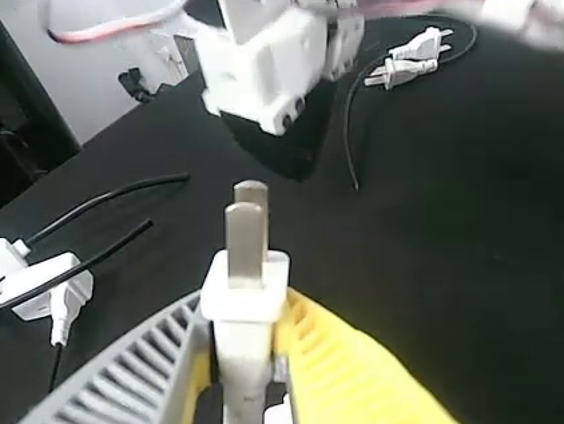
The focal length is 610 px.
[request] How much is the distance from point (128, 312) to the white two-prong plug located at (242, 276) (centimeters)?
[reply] 26.6 cm or so.
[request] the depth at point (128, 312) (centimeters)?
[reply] 36.1 cm from the camera.
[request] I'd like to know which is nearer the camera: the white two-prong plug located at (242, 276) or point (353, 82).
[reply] The white two-prong plug located at (242, 276), it seems.
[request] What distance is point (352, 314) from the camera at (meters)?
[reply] About 0.319 m.
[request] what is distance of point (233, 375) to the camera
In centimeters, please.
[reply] 11.9 cm, roughly.
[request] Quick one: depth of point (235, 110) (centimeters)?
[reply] 27.1 cm, roughly.
